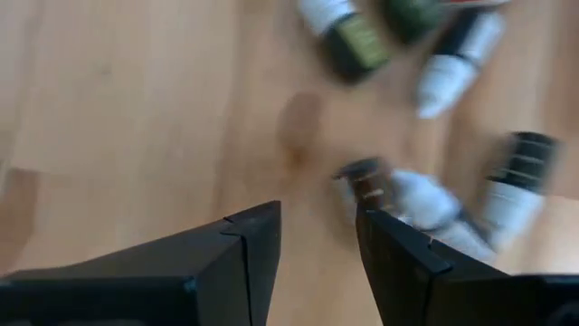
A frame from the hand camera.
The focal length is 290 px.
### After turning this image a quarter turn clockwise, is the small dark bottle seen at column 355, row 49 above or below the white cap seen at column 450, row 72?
Above.

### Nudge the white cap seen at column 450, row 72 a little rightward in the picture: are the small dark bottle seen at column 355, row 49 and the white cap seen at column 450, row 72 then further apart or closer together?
Further apart.

